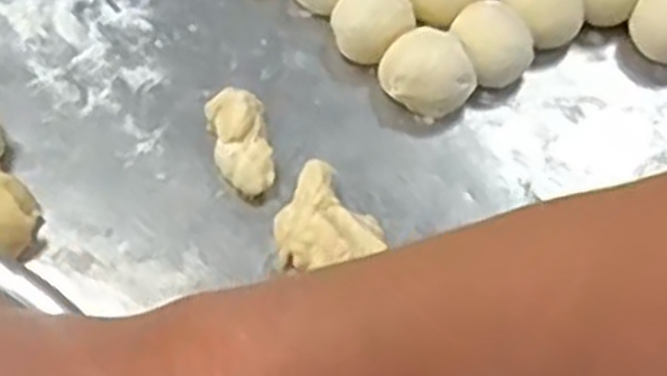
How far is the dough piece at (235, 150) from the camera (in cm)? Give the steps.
Edge pixels: (228, 86), (253, 199)
Physical size: about 6.0 cm
Size in pixels = sqrt((253 - 228)^2 + (199 - 86)^2) = 116 px
Focal length: about 950 px
Distance from the camera = focal length * physical size / size in pixels = 950 * 6.0 / 116 = 49.1 cm
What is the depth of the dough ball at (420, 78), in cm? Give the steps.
Edge pixels: (390, 44), (468, 99)
Physical size: about 5.2 cm
Size in pixels = sqrt((468 - 390)^2 + (99 - 44)^2) = 95 px
Distance from the camera = focal length * physical size / size in pixels = 950 * 5.2 / 95 = 52.0 cm
